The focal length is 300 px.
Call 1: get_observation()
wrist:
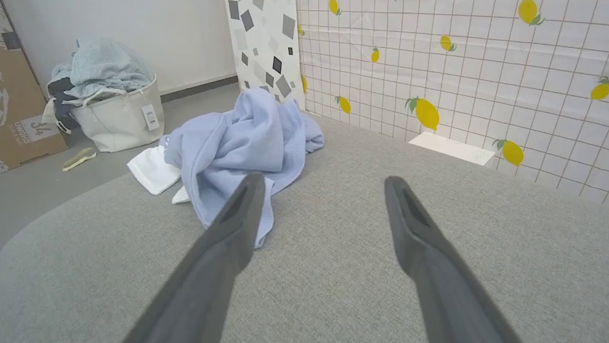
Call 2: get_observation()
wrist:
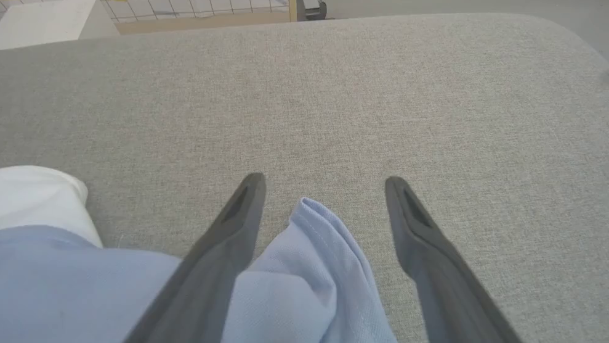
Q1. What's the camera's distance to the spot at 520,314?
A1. The camera is 0.166 meters from the spot at 520,314.

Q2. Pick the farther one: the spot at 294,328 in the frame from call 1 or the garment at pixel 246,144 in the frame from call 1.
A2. The garment at pixel 246,144 in the frame from call 1 is deeper.

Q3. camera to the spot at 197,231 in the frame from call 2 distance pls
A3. About 0.186 meters.

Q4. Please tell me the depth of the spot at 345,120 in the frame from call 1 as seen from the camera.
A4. Maybe 1.105 meters.

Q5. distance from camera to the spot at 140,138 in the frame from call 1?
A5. The spot at 140,138 in the frame from call 1 sits about 1.297 meters away.

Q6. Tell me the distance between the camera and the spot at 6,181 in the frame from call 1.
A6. Looks like 1.189 meters.

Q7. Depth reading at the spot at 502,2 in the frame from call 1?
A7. Looks like 0.621 meters.

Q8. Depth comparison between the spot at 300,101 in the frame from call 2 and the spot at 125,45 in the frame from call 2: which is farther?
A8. The spot at 125,45 in the frame from call 2 sits farther back.

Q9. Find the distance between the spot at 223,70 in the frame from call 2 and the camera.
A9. 0.255 meters from the camera.

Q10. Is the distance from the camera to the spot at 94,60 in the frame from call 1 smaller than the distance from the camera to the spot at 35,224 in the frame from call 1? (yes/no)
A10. no

